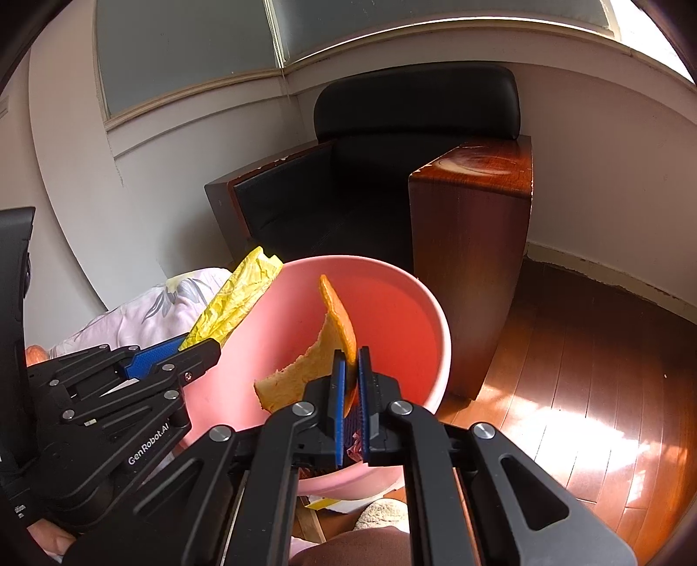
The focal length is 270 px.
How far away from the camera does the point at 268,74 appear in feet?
3.32

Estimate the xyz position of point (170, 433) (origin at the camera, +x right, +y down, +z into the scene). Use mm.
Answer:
(-67, 55, 72)

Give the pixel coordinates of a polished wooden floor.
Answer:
(588, 392)

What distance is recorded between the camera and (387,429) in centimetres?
7.3

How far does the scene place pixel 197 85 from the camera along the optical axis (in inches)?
30.70

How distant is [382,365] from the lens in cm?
28.6

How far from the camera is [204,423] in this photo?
17.7 centimetres

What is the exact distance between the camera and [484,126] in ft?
2.07

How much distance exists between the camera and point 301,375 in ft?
0.49

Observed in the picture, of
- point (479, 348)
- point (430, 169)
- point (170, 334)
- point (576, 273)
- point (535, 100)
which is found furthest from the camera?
point (576, 273)

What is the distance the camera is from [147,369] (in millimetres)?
123

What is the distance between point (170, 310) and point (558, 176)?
118.1cm

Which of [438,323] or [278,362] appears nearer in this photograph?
[438,323]

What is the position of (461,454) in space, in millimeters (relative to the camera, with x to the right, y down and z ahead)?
(33, 50, 64)

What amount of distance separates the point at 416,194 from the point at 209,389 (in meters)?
0.36

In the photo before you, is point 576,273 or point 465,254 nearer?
point 465,254

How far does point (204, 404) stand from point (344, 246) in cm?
47.7

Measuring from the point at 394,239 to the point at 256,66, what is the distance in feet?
4.14
